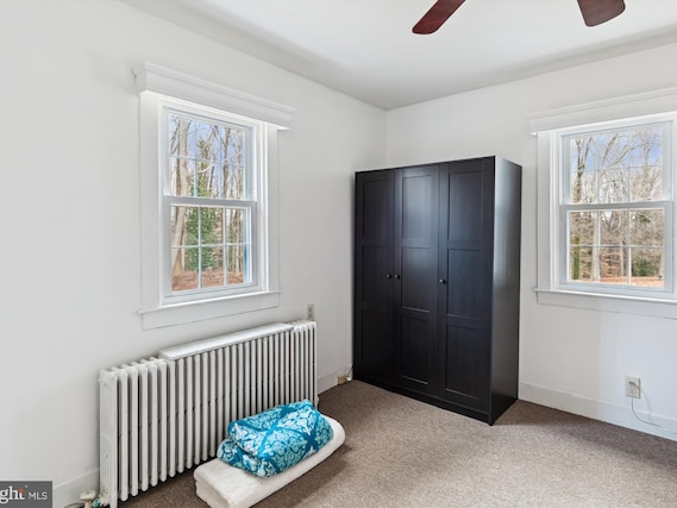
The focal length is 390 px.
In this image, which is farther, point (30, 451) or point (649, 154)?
point (649, 154)

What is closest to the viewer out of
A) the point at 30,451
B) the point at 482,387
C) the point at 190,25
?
the point at 30,451

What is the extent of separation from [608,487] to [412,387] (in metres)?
1.41

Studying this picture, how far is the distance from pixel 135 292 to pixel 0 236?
2.06 ft

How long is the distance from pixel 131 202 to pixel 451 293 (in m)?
2.19

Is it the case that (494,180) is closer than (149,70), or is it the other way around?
(149,70)

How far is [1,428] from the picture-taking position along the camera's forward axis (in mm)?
1794

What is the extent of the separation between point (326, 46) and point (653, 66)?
2173 mm

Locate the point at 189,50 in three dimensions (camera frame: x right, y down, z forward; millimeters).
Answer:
(-896, -1229, 2400)

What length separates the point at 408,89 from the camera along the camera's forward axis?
3342mm

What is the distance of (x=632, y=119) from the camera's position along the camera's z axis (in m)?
2.61

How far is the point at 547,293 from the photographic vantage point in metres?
3.00

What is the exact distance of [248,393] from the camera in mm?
2483

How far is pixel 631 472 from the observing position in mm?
2164

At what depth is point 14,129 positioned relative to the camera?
180 cm

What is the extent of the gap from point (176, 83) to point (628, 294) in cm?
325

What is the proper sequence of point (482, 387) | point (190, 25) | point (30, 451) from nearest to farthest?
point (30, 451), point (190, 25), point (482, 387)

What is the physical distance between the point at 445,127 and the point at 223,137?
198 centimetres

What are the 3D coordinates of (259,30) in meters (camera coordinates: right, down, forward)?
(-0.47, -1.36, 2.40)

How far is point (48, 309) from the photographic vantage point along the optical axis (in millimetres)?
1906

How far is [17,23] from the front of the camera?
1.80 metres

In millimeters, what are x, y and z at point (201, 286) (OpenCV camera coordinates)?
(-883, 208, 2567)

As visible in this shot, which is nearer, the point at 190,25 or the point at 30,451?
the point at 30,451
